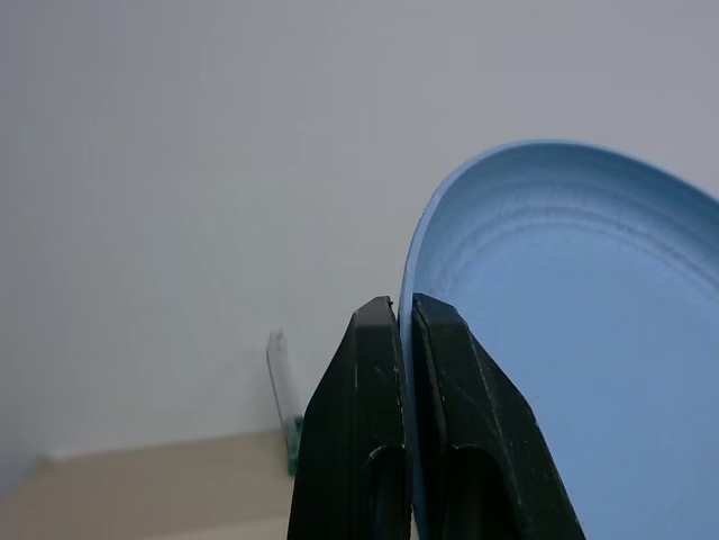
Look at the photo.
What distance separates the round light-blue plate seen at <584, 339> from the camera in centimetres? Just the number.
14.5
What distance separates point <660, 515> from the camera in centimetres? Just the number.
11.6
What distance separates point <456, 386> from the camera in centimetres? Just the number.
6.8
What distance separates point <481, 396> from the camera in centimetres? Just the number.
6.7
